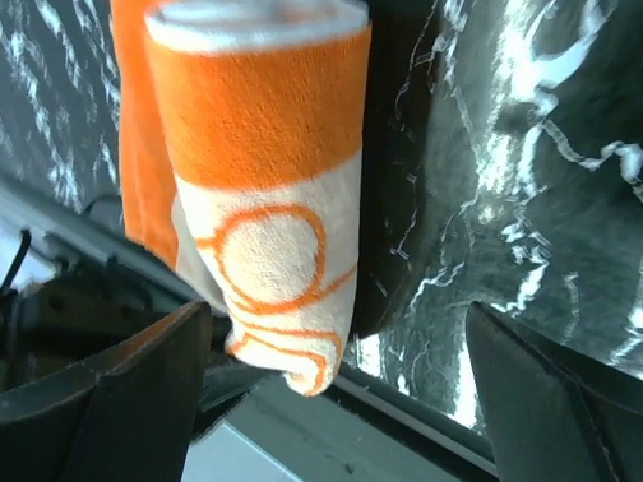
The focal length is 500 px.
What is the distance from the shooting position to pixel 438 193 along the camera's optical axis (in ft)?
0.674

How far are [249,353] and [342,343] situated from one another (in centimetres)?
4.4

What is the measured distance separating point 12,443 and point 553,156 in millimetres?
166

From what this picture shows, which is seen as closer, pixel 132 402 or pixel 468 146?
pixel 132 402

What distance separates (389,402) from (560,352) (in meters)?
0.212

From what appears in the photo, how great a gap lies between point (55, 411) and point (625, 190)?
16.5 cm

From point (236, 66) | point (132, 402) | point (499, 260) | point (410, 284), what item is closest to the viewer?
point (132, 402)

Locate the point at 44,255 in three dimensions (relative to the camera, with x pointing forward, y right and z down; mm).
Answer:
(581, -317, 17)

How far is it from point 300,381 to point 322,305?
5.6cm

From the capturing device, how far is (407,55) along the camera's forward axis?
0.188 metres

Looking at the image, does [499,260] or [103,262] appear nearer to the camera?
[499,260]

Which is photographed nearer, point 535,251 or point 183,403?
point 183,403

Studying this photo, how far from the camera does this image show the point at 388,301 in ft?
0.832

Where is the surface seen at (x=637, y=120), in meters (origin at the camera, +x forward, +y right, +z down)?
(0.146, 0.095, -0.036)

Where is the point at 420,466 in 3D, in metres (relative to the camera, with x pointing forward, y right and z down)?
(0.296, 0.060, 0.136)

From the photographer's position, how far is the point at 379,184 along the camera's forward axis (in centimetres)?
22.4

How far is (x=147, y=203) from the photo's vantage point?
0.314m

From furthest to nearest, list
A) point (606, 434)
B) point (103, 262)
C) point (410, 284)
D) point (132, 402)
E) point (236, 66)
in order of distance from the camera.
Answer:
point (103, 262) → point (410, 284) → point (236, 66) → point (132, 402) → point (606, 434)

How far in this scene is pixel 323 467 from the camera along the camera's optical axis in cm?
37.7

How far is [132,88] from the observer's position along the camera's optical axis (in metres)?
0.295

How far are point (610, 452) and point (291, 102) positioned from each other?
129mm

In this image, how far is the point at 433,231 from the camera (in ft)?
0.706

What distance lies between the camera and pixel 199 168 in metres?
0.170
